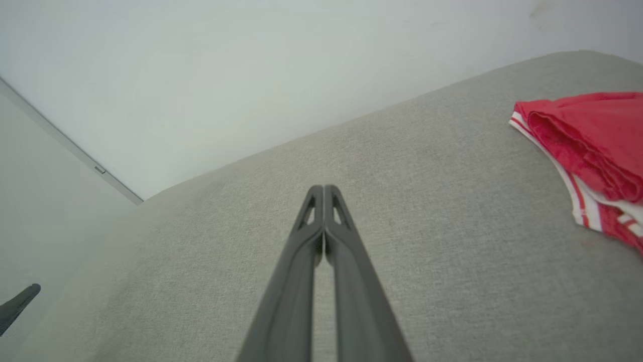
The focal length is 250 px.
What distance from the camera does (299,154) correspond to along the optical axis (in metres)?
0.461

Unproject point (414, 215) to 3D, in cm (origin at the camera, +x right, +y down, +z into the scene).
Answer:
(9.4, 3.7, 24.8)

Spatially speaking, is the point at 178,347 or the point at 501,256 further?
the point at 178,347

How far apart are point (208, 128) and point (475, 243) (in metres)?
0.780

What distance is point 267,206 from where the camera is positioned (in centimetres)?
36.8

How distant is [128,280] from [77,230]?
0.707m

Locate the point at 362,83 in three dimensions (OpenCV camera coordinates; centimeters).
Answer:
(10.7, -24.4, 63.3)

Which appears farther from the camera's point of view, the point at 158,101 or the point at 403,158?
the point at 158,101

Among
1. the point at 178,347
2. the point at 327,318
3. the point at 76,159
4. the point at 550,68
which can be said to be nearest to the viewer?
the point at 327,318

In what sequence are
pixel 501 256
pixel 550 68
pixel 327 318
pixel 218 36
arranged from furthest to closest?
pixel 218 36 → pixel 550 68 → pixel 327 318 → pixel 501 256

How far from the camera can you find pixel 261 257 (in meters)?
0.295

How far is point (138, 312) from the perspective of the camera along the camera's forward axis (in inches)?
12.61

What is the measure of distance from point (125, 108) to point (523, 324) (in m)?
1.027

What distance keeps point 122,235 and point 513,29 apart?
99.5cm

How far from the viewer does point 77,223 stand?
0.839 m

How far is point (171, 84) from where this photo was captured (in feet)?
2.294

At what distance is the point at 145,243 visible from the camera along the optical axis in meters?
0.460

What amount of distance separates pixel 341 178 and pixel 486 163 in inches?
6.66

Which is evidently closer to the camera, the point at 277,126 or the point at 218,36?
the point at 218,36

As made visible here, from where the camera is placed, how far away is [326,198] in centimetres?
9.5

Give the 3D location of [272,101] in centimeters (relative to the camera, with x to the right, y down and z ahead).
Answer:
(-13.7, -21.6, 69.3)

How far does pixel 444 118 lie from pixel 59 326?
70.6 centimetres

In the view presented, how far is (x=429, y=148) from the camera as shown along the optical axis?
314 millimetres
